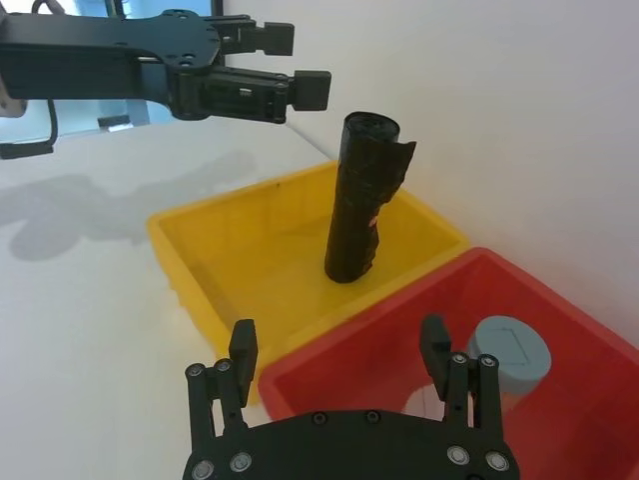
* **more distant: the spot at pixel column 583, row 23 or the spot at pixel column 230, row 128:** the spot at pixel column 230, row 128
* **estimated depth of the spot at pixel column 436, row 58:** 39.9cm
* **the spot at pixel column 86, row 426 / the spot at pixel column 230, row 128 distance:** 47.4cm
* **real distance the spot at pixel column 436, row 58 to the spot at pixel column 539, row 229:** 19.9cm
* **the spot at pixel column 86, row 426 camera depth:** 28.1cm
* **greater camera distance (the spot at pixel column 539, row 229, the spot at pixel column 149, row 385):** the spot at pixel column 539, row 229
* **the spot at pixel column 183, row 353 z-depth:** 32.7cm
* **the spot at pixel column 149, row 385–the spot at pixel column 183, row 353 distance:** 3.5cm
